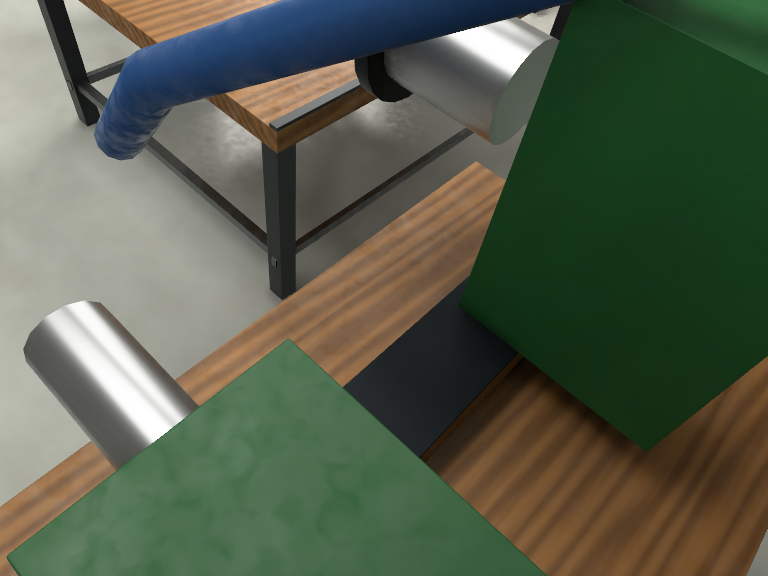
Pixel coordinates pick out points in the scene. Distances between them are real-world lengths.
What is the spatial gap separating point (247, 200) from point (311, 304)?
143.8 centimetres

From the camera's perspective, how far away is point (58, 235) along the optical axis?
89.15 inches

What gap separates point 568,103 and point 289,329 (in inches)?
26.17

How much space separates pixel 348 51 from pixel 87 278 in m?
1.779

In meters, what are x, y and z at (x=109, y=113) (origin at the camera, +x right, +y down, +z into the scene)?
(-0.509, -0.324, 1.091)

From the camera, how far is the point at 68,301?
209.5 centimetres

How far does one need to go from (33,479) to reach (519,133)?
2529 millimetres

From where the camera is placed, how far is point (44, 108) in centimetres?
268.4

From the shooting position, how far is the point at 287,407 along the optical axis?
1.564ft

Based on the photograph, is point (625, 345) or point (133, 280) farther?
point (133, 280)

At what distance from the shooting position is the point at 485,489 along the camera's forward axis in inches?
39.30

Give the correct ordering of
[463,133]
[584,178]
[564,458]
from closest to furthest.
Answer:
[584,178], [564,458], [463,133]

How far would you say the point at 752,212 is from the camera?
634 mm

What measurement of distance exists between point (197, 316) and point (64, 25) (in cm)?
127.9

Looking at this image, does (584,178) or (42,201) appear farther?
(42,201)

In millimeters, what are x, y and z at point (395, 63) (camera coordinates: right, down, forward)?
(19, -365, 956)

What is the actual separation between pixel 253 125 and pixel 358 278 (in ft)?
1.919

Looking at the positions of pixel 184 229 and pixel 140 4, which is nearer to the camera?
pixel 140 4

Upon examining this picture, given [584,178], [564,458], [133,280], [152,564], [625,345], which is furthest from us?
[133,280]

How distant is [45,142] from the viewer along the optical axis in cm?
255.5

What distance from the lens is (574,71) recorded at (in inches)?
26.97

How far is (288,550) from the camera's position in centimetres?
41.3

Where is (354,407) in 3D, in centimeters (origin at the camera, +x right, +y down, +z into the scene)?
(-2.4, 9.8, 48.4)
